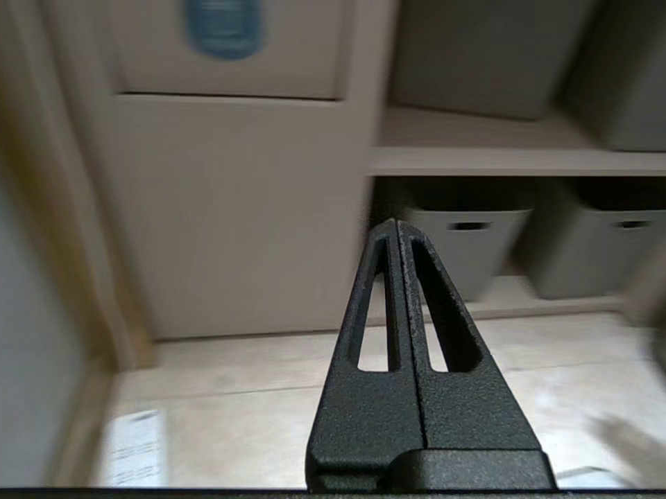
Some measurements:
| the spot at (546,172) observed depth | 78.8 centimeters. |
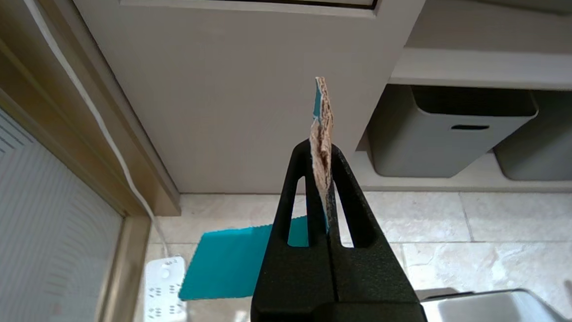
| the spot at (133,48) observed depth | 40.7 centimeters. |
